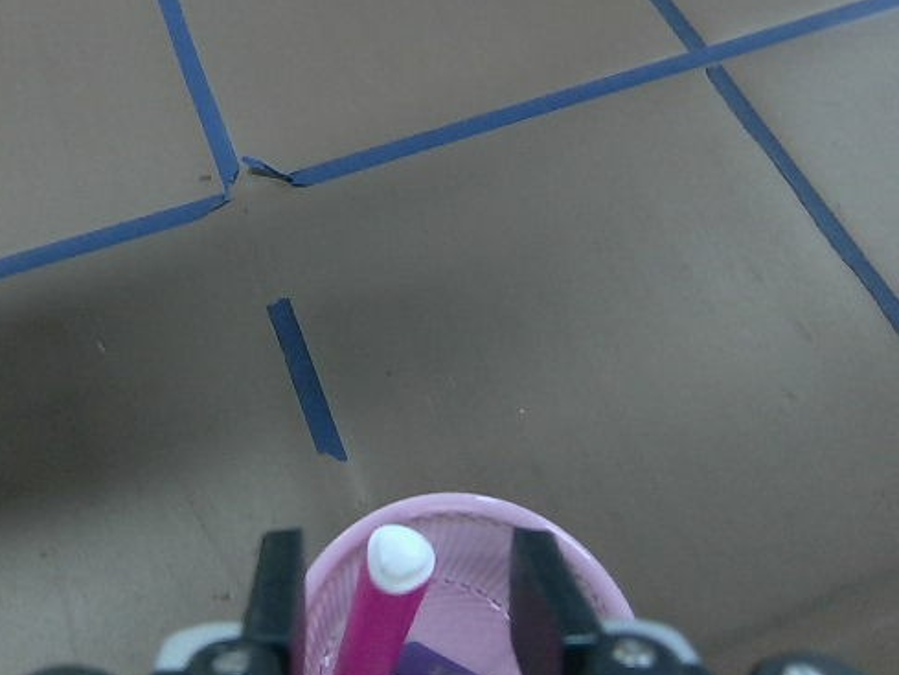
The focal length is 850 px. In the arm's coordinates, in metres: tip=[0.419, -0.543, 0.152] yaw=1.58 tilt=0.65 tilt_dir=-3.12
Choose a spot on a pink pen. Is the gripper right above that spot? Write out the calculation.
Pink pen: pixel (399, 567)
Where the gripper would land: (406, 595)
Offset right in the picture ≈ -0.001 m
Offset up in the picture ≈ 0.005 m
Picture right, in the arm's axes = (cos(yaw), sin(yaw)) = (cos(1.58), sin(1.58)) = (-0.009, 1.000)
Picture up, in the arm's axes = (-sin(yaw), cos(yaw)) = (-1.000, -0.009)
Move = offset right × picture right + offset up × picture up = -0.001 × (-0.009, 1.000) + 0.005 × (-1.000, -0.009) = (-0.005, -0.001) m
New position = tip + move = (0.419, -0.543) + (-0.005, -0.001) = (0.414, -0.544) m
Length of the move = √((-0.005)² + (-0.001)²) = 0.005 m
Lined up (within 0.02 m)? 0.005 < 0.02, so yes
